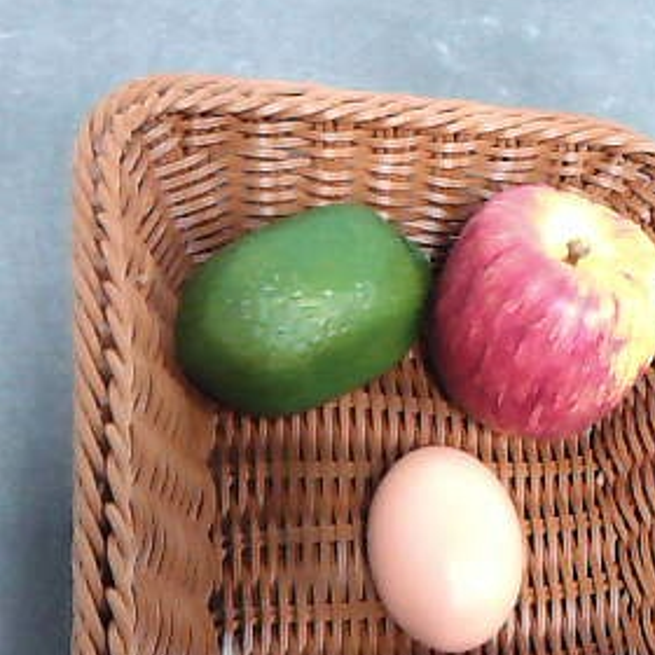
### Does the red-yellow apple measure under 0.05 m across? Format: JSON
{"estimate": false}

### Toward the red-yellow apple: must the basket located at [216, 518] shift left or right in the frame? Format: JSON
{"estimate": "right"}

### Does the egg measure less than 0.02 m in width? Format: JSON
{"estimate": false}

